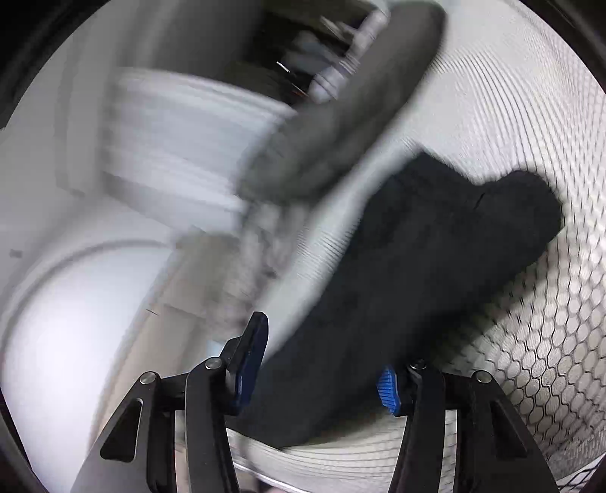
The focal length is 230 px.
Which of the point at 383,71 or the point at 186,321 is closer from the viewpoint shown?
the point at 383,71

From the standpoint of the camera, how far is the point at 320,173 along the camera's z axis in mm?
594

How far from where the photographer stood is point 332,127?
0.457 metres

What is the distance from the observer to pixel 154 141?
1.593 metres

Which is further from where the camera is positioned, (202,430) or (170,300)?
(170,300)

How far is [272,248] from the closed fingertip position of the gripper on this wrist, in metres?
0.795

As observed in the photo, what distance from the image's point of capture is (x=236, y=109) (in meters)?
1.500

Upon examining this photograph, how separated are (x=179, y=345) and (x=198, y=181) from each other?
149.7 cm

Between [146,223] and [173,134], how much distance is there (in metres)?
1.109

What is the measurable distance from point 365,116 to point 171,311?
2.042 m

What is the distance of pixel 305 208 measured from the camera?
2.616 ft

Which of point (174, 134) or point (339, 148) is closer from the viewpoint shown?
point (339, 148)

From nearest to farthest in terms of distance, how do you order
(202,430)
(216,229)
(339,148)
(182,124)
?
(202,430) → (339,148) → (182,124) → (216,229)

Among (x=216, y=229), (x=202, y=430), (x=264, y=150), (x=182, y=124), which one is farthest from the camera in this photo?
(x=216, y=229)

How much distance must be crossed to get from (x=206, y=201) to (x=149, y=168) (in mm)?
725

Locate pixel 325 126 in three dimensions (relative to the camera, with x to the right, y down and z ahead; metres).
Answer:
(0.034, -0.288, 0.462)

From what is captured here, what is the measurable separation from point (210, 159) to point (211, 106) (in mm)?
506

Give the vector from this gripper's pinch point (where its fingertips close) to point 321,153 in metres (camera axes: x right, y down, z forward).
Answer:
(0.027, -0.283, 0.393)

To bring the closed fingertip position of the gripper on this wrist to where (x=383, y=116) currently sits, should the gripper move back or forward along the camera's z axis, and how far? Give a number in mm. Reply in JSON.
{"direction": "forward", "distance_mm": 287}

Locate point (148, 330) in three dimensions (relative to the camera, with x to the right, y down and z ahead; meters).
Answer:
(-1.344, 0.616, 1.529)

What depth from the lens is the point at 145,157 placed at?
171.2 centimetres

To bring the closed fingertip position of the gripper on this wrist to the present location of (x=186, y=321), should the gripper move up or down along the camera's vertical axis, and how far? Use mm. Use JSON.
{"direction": "down", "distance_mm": 522}

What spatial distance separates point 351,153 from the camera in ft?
1.704

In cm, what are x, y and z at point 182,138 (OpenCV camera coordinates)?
(-110.9, -102.8, 162.6)

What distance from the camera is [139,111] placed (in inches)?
52.07

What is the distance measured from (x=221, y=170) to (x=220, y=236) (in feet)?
2.680

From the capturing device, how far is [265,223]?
0.868 metres
